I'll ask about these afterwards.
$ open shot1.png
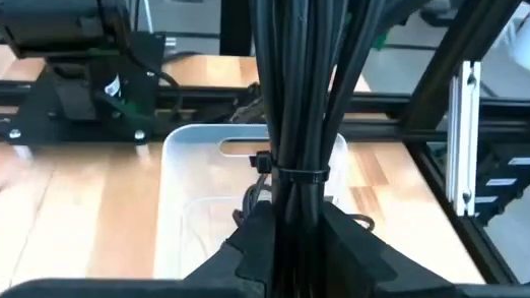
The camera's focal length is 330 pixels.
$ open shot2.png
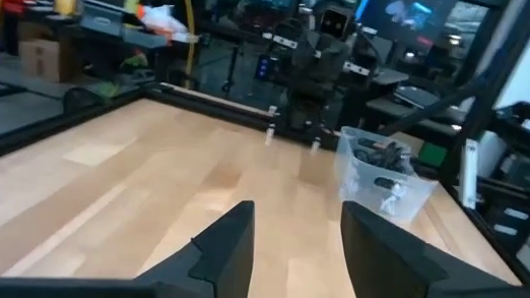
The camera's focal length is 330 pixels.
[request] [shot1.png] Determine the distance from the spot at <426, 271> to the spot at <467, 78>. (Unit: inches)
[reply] 12.5
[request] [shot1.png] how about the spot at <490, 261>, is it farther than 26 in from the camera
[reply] No.
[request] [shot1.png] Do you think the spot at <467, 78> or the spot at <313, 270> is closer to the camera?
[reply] spot at <313, 270>
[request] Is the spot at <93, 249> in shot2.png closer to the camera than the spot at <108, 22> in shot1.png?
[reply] No.
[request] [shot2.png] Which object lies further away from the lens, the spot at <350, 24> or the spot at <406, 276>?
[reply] spot at <350, 24>
